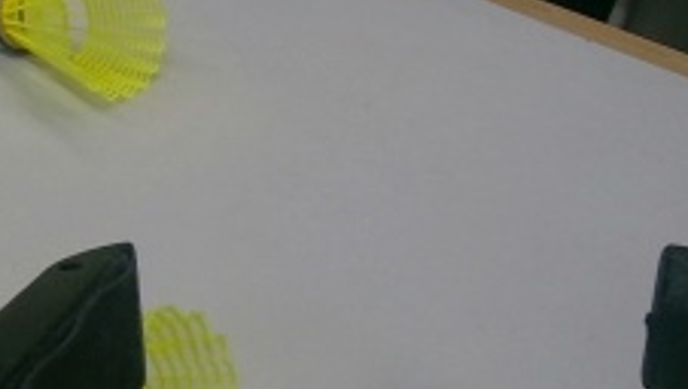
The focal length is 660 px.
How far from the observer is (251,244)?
0.744ft

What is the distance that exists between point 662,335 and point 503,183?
0.623 feet

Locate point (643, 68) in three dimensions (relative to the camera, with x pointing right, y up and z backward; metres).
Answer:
(0.178, 0.075, -0.400)

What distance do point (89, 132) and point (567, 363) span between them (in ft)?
0.645

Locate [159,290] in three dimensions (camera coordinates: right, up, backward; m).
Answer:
(-0.057, -0.030, -0.204)

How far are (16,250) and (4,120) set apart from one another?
0.076 meters

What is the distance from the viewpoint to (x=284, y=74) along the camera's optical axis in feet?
1.068

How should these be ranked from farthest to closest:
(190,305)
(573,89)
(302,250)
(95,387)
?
(573,89) > (302,250) > (190,305) > (95,387)

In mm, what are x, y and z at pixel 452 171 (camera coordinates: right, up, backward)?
(46, 9, -282)

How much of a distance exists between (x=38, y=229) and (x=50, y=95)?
0.085m

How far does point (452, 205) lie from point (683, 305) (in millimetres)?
176

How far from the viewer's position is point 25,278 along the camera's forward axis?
198mm

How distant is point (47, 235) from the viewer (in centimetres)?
21.4

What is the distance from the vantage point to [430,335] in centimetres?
20.8

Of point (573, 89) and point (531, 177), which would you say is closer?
point (531, 177)

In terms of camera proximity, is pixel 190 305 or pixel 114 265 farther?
pixel 190 305

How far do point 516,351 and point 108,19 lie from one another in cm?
21.5

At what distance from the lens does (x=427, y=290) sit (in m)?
0.223

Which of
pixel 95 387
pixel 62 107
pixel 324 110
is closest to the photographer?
pixel 95 387

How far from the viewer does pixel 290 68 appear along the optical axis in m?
0.330

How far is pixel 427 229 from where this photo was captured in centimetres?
25.0

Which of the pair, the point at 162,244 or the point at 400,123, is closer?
the point at 162,244

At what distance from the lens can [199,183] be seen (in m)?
0.248
